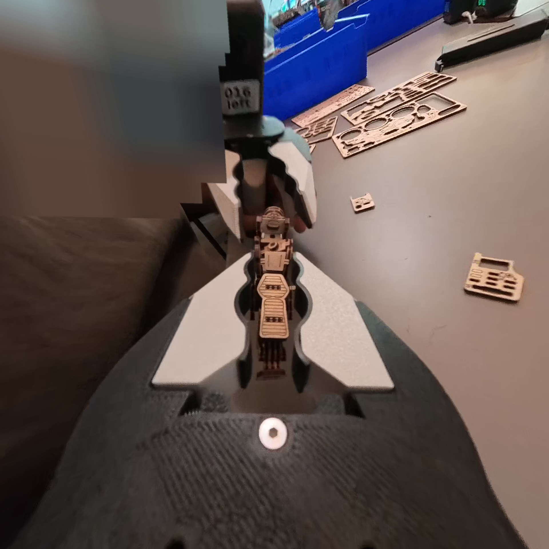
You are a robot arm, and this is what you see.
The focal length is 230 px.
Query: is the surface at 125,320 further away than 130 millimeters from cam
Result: Yep.
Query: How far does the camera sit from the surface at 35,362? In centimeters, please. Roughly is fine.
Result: Approximately 13 centimeters.
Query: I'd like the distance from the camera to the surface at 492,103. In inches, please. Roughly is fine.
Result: Approximately 12 inches.
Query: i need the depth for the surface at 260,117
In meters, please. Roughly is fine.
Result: Approximately 0.24 meters.
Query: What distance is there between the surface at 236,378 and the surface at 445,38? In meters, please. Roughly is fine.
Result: Approximately 0.81 meters.
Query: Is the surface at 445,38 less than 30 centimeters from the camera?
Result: Nope.
